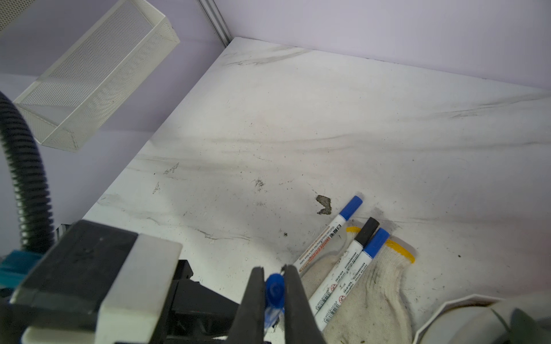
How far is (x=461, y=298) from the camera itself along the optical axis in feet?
0.606

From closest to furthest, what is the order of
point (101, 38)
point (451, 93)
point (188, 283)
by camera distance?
1. point (188, 283)
2. point (451, 93)
3. point (101, 38)

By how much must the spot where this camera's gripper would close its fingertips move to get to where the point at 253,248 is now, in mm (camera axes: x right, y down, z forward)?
(-28, 72, 213)

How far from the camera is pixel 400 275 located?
0.707 ft

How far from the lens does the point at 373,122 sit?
0.316 m

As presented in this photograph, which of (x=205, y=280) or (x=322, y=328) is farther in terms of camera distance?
(x=205, y=280)

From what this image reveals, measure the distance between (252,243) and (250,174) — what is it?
0.119 metres

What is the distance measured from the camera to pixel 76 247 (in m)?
0.074

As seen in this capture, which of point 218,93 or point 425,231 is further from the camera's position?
point 218,93

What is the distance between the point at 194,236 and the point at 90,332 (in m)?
0.307

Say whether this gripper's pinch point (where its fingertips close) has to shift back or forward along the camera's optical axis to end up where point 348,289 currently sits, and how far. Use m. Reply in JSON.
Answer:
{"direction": "forward", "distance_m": 0.129}

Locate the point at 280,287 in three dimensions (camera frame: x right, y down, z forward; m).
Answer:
(0.003, 0.047, 0.080)

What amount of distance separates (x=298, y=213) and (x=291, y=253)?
0.179ft

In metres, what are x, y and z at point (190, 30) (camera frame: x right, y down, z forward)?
(-0.241, -0.376, 0.567)

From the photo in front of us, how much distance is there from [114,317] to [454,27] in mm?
419

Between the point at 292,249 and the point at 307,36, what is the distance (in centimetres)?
41.7

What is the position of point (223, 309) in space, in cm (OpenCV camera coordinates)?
(-3.5, 9.6, 13.8)

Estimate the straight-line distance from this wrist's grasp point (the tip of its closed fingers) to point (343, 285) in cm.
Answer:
17.6

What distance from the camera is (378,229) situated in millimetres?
238

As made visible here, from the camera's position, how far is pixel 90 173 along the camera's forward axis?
1.771ft

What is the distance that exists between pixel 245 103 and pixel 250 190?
212 mm

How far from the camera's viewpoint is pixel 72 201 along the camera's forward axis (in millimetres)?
538

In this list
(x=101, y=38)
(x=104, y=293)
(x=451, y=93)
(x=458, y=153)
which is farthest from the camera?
(x=101, y=38)

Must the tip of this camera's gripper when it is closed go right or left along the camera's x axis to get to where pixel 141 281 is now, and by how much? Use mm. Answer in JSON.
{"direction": "left", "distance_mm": 51}

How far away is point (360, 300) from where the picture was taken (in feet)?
0.728

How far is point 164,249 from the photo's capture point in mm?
89

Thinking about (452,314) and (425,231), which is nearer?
(452,314)
